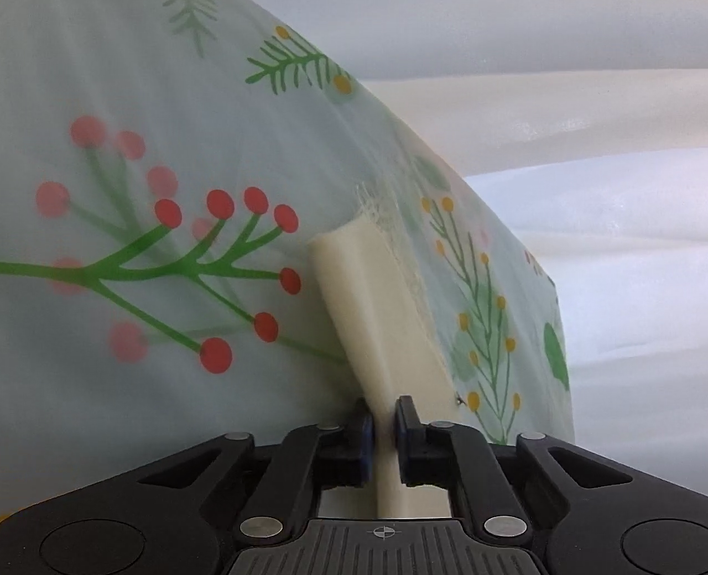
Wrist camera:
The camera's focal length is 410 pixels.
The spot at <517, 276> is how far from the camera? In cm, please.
33.2 cm
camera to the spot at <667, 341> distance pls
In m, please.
0.343 m
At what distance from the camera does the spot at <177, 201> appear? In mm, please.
122 mm
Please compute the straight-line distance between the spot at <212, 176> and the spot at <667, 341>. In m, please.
0.443 m
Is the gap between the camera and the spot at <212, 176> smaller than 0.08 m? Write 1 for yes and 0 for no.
0
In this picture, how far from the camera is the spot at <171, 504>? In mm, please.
62 mm
